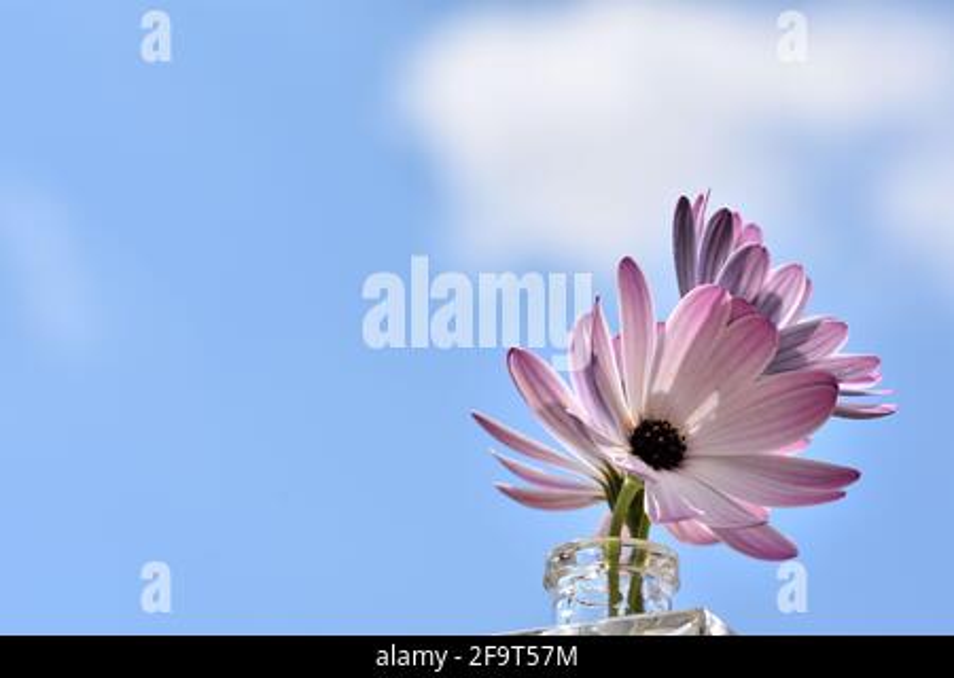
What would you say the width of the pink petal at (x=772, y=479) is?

8 millimeters

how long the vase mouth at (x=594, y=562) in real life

23 millimeters

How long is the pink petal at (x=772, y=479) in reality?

29 millimeters

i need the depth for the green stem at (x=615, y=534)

444 millimeters

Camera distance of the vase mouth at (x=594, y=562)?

442 millimeters

